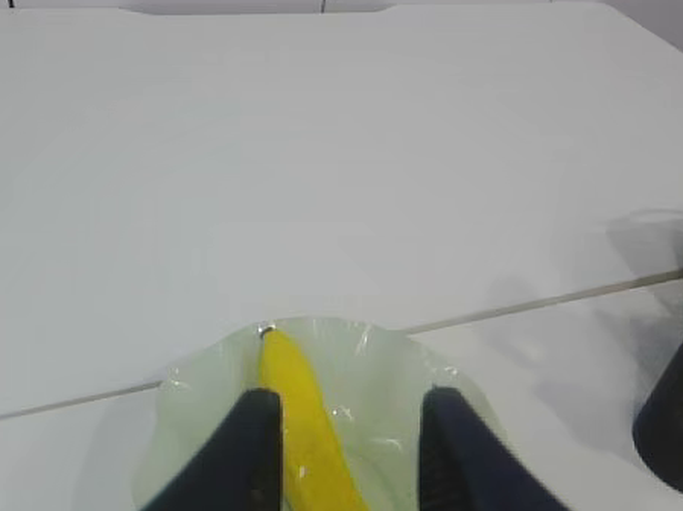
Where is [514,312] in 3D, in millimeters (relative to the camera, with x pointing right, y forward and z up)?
(145, 626, -48)

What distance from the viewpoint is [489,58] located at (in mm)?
1009

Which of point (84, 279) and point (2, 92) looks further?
point (2, 92)

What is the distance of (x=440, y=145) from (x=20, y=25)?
1.669 feet

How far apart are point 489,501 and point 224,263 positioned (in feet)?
1.78

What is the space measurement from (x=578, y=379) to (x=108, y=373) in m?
0.35

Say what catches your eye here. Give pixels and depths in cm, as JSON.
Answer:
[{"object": "banana", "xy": [324, 501], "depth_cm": 42.0}, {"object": "plate", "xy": [203, 409], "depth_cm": 45.7}]

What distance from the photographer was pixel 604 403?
1.848ft

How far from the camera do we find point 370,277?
24.85 inches

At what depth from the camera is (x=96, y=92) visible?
787 millimetres

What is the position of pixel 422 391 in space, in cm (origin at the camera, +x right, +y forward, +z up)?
(5.3, 49.0, -8.9)

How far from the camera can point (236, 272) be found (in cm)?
60.8

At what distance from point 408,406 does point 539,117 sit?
521mm

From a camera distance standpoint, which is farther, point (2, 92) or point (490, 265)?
point (2, 92)

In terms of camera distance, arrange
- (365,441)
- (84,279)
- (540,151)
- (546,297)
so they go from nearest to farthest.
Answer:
(365,441) → (84,279) → (546,297) → (540,151)

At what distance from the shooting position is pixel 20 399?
0.48 m

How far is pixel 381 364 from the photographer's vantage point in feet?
1.64

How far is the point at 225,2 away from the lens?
993mm
